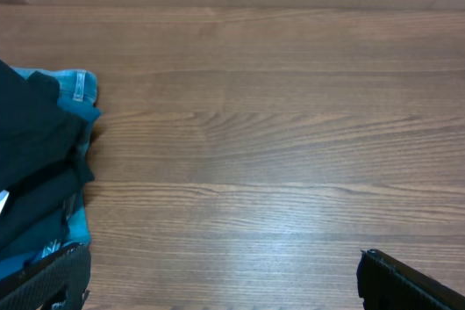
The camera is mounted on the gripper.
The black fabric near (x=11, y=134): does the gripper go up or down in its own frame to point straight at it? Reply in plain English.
In gripper coordinates, pointing straight at the black fabric near (x=11, y=134) requires the gripper to move down.
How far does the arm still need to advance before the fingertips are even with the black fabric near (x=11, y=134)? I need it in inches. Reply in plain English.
Along the gripper's pointing direction, the black fabric near (x=11, y=134) lies ahead of the fingertips by 8.3in.
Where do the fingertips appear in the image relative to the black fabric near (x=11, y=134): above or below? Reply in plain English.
In the image, the fingertips are below the black fabric near (x=11, y=134).
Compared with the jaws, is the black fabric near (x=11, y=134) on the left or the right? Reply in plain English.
Relative to the end effector, the black fabric near (x=11, y=134) falls on the left.
